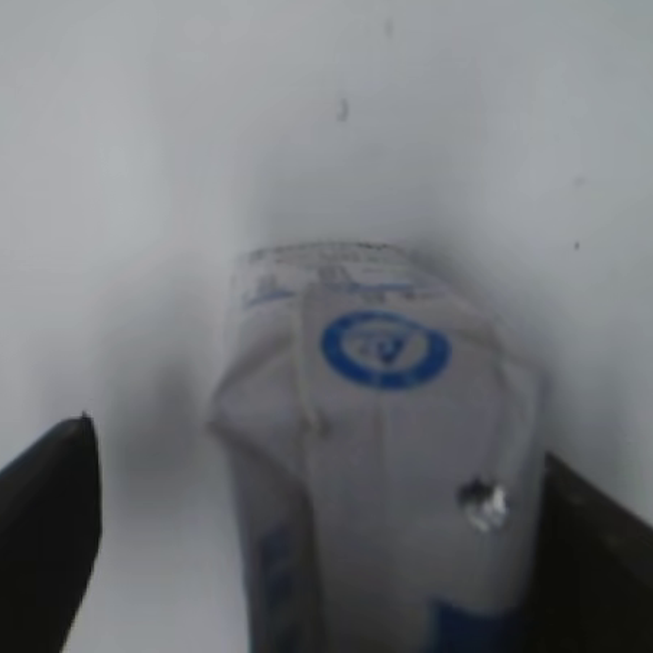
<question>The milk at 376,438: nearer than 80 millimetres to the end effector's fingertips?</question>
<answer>yes</answer>
